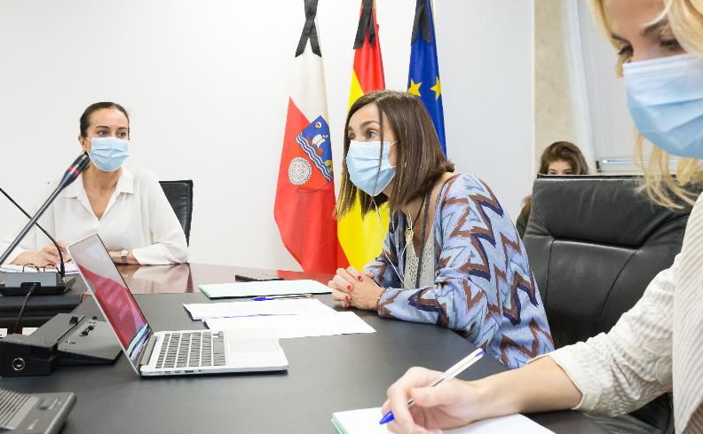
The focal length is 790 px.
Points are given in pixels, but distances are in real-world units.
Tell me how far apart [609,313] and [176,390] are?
3.01ft

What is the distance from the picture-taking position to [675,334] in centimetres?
96

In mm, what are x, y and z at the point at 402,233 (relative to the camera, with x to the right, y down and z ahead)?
(127, 42, 1958)

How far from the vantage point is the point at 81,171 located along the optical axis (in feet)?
3.22

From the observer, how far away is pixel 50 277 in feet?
6.51

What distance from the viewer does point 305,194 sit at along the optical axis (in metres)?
4.18

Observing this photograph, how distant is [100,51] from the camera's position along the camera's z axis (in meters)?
4.23

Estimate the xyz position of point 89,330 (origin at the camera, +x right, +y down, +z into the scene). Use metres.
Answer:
(-0.45, 0.20, 1.37)

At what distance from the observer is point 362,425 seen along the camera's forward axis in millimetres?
866

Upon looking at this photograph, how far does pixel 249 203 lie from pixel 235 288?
2.43m

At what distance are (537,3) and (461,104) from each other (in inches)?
26.6

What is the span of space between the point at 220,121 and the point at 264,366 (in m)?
3.31

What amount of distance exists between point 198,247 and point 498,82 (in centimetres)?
186

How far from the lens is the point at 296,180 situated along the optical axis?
418cm

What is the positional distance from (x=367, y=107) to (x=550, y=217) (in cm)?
53

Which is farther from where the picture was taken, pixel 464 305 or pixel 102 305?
pixel 464 305

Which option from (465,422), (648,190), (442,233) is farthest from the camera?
(442,233)

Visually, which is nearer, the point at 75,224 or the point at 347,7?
the point at 75,224

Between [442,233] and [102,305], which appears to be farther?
[442,233]

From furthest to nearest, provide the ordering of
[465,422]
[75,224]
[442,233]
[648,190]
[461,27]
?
[461,27], [75,224], [442,233], [648,190], [465,422]

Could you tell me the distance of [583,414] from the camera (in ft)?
3.21

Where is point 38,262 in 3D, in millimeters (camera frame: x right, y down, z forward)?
(-973, 140, 2481)

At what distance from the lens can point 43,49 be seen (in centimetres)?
420
